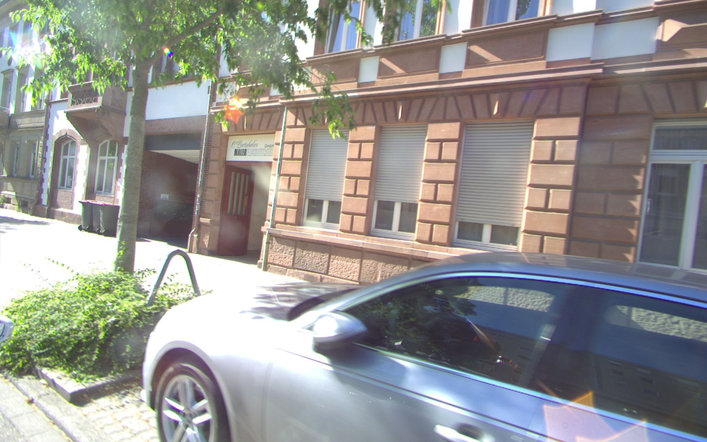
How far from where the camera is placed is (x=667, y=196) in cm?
590

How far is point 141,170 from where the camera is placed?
4163 millimetres

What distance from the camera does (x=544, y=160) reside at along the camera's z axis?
6.02m

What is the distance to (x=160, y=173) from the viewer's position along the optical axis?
13.6 metres

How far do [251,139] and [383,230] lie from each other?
4729 millimetres

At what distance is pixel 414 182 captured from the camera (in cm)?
736

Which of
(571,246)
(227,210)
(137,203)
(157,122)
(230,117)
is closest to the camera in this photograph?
(137,203)

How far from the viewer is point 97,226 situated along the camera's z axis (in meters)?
12.5

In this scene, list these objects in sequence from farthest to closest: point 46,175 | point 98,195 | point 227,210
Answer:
point 46,175 > point 98,195 > point 227,210

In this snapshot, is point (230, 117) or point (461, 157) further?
point (461, 157)

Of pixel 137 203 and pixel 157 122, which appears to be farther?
pixel 157 122

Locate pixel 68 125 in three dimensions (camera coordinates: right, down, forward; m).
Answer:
(-12.46, -4.40, 15.79)

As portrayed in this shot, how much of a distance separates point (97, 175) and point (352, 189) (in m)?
12.7

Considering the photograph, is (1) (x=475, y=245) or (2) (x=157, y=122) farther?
(2) (x=157, y=122)

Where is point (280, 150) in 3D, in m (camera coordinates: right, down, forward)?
(-1.89, -1.95, 9.22)

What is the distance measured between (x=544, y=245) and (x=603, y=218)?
0.92m

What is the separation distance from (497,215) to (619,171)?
6.17 feet

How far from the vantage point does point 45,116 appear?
17.1m

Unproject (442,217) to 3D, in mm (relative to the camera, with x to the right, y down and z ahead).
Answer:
(1649, -253, 6859)

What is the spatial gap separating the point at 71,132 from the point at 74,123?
2001mm

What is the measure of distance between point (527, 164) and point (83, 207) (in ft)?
54.0

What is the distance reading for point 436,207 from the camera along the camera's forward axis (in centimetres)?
692

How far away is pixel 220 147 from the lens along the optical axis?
34.4 feet
